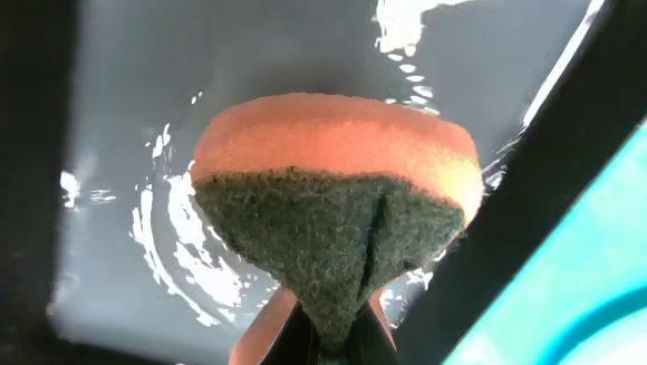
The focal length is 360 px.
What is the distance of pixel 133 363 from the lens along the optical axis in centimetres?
21.6

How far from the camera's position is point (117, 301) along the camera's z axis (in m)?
0.197

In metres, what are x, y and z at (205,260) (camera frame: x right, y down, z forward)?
(-0.058, 0.039, 0.180)

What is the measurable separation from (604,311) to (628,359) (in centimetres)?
3.9

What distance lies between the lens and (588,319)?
188 mm

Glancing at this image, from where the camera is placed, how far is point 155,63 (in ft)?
0.451

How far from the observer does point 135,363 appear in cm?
21.6

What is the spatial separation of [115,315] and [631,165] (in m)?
0.264

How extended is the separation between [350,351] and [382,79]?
10.1 cm

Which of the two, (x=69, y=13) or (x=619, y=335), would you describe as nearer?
(x=69, y=13)

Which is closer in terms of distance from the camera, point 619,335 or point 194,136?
point 194,136

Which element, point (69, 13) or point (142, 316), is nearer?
point (69, 13)

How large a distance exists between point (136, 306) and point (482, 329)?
0.189m

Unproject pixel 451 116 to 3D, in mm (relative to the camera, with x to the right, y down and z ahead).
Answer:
(50, -26, 141)

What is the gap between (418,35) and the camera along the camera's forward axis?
0.422ft

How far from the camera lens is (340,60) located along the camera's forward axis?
0.440 feet

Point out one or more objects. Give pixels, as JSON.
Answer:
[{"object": "orange sponge", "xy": [330, 191]}]

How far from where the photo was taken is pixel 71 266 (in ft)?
0.613
